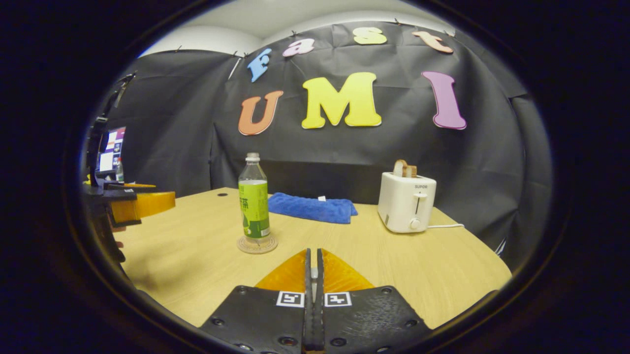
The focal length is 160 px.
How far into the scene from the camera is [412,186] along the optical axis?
327 mm

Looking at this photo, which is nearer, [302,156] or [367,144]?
[367,144]

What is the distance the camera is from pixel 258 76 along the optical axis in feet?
2.557

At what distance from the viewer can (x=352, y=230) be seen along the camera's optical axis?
40.0 cm

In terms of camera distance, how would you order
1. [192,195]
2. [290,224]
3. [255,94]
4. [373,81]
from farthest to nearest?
[255,94]
[192,195]
[373,81]
[290,224]

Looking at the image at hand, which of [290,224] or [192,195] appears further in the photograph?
[192,195]

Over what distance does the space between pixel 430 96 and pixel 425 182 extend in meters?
0.434

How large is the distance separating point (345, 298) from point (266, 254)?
0.846ft

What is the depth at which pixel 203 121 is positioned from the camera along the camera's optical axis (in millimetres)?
839

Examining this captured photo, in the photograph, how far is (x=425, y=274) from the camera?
0.174 meters

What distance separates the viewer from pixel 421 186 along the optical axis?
0.318 m

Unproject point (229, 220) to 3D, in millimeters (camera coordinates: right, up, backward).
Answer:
(-269, -135, -418)

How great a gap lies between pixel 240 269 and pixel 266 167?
2.038 ft

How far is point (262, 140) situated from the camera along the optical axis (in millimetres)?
763

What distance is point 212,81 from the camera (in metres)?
0.784

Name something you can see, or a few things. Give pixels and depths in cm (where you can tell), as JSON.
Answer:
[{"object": "light wooden table", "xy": [393, 265], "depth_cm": 22.5}, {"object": "blue towel", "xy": [312, 207], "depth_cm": 54.3}, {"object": "coaster", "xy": [257, 245], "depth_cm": 29.4}, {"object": "drink bottle", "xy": [254, 199], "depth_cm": 28.4}, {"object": "pale ceiling", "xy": [256, 19]}, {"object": "white toaster", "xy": [406, 202], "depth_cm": 33.8}]

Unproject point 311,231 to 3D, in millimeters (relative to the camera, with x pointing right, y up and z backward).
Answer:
(-13, -149, -391)

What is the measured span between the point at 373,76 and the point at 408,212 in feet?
2.090
